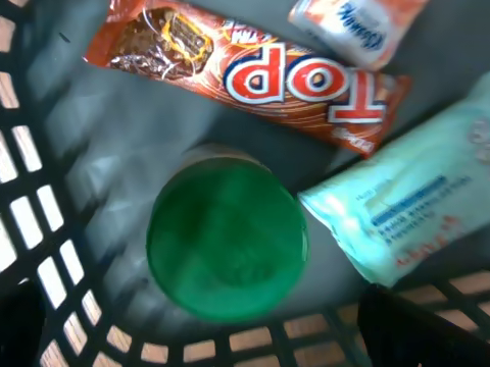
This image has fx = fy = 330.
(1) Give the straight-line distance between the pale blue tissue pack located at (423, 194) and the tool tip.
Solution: The fingertips are 16.4 cm from the pale blue tissue pack located at (423, 194).
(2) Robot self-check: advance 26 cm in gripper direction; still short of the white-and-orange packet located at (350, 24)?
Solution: no
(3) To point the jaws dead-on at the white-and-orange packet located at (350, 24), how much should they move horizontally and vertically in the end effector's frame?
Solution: The in-plane displacement from the gripper axis to the white-and-orange packet located at (350, 24) amounts to 7.9 cm right and 7.1 cm up.
